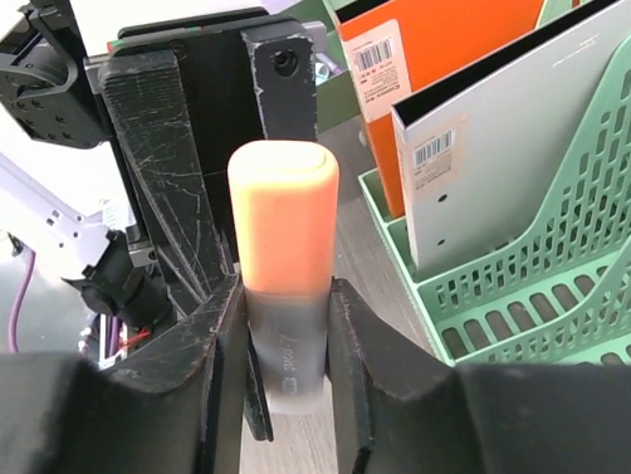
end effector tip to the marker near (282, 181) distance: 2 inches
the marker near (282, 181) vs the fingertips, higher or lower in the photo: higher
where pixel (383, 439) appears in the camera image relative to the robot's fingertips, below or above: below
